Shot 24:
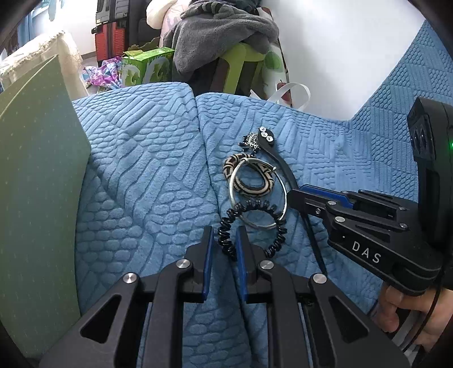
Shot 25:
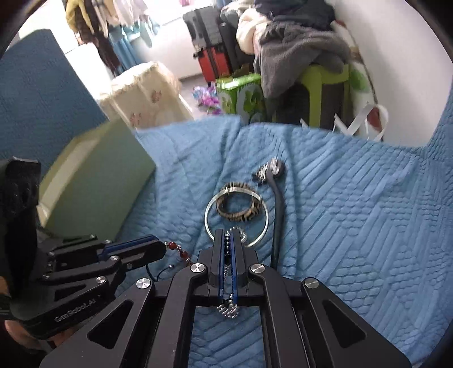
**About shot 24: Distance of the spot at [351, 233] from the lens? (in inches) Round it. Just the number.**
3

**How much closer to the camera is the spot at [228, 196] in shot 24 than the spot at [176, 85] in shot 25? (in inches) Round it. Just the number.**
19

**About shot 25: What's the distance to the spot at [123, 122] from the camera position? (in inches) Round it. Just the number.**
8

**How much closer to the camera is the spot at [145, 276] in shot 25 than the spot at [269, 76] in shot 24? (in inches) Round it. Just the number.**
15

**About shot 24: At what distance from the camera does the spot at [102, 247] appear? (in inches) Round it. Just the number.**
4

